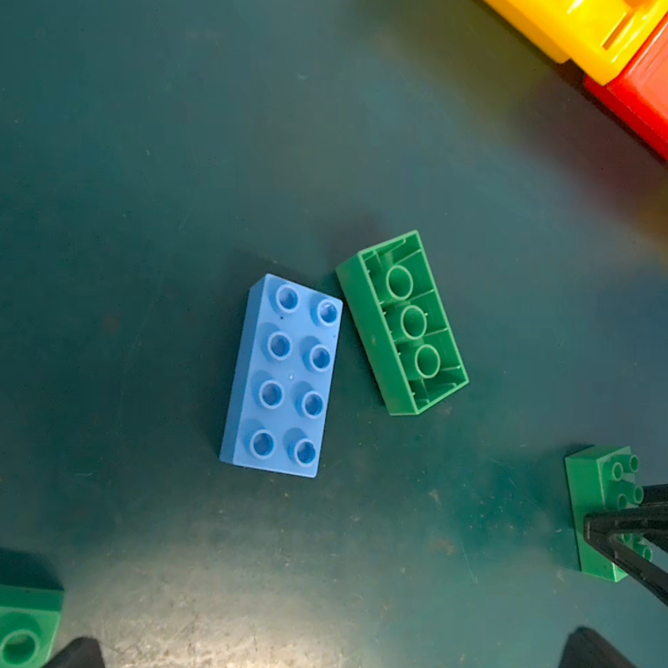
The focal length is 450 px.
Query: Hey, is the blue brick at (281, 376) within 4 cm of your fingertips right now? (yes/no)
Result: No
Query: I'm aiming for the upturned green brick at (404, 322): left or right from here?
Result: right
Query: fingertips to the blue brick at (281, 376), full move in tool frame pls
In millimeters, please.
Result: 14 to the left, 20 up, 85 forward
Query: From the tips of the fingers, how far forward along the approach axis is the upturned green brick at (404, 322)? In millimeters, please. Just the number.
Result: 122
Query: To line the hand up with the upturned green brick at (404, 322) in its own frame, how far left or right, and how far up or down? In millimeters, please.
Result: 36 to the right, 26 up
